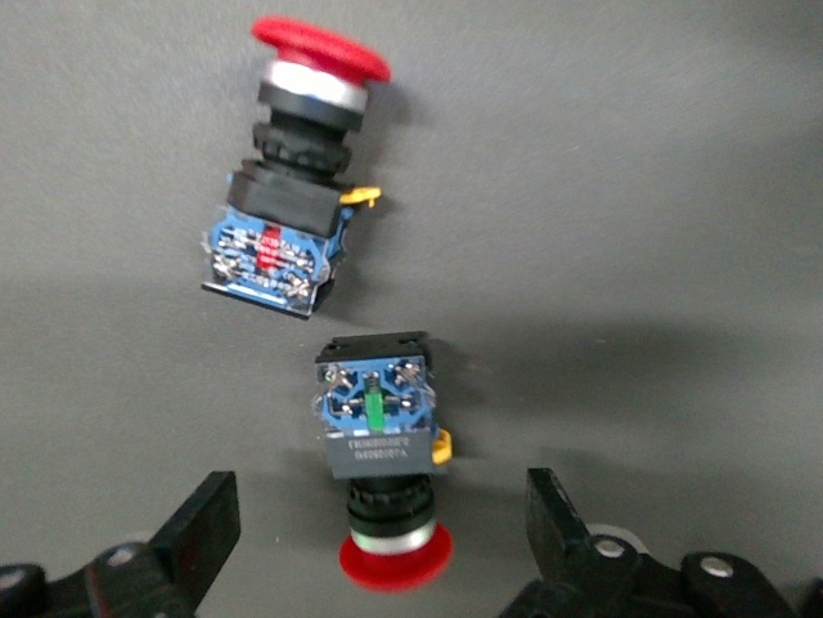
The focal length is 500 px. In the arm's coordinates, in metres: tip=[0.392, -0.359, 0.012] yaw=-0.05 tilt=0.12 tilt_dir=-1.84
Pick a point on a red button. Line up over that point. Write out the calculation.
Red button: at (382, 478)
Spot straight below the gripper: (384, 503)
Error right in the image ≈ 0.000 m
Error up in the image ≈ 0.012 m
Image right, in the arm's axes = (cos(yaw), sin(yaw)) = (cos(-0.05), sin(-0.05)) = (0.999, -0.050)
Image up, in the arm's axes = (-sin(yaw), cos(yaw)) = (0.050, 0.999)
Move = error right · image right + error up · image up = 0.000 · (0.999, -0.050) + 0.012 · (0.050, 0.999) = (0.001, 0.012) m
New position = tip + move = (0.392, -0.359) + (0.001, 0.012) = (0.393, -0.347) m
Length of the move = √(0.001² + 0.012²) = 0.012 m
Already lined up (within 0.02 m)? 0.012 < 0.02, so yes
